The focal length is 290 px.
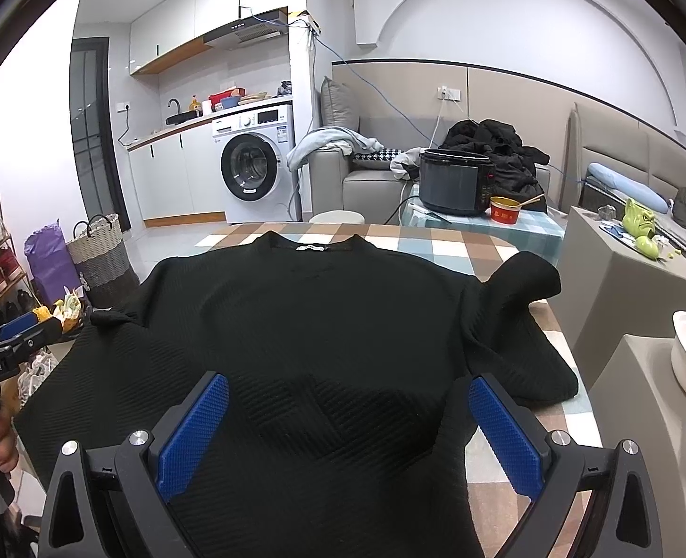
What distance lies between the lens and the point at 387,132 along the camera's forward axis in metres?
2.451

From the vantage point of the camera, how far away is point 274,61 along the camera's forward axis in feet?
7.424

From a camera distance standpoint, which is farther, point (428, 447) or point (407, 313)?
point (407, 313)

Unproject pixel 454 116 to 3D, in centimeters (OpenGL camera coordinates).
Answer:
(105.1, 157.1, -230.1)

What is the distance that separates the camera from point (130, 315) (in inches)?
14.85

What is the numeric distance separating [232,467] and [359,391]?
13.2cm

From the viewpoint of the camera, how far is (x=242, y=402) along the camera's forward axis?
24.8cm

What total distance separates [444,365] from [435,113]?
2.760m

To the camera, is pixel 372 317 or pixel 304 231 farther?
pixel 304 231

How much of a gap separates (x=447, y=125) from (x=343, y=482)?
288.5 cm

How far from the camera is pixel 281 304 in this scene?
1.319 ft

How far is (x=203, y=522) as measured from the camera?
0.139m

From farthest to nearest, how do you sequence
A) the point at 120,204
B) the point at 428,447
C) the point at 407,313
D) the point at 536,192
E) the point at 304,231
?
the point at 120,204
the point at 536,192
the point at 304,231
the point at 407,313
the point at 428,447

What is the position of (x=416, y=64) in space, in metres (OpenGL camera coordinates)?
(0.688, 2.074, -2.143)

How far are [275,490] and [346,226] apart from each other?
0.585m

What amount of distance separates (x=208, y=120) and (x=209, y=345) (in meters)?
2.513

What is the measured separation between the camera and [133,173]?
2.581 m

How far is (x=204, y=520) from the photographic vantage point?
5.54 inches

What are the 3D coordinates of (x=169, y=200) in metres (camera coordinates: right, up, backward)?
(-1.865, 0.861, -2.609)

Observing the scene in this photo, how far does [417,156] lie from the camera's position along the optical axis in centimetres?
163.1

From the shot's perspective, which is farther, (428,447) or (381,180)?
(381,180)

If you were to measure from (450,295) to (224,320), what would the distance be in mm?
322

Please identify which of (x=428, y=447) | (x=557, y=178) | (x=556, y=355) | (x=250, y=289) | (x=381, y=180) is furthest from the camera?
(x=557, y=178)
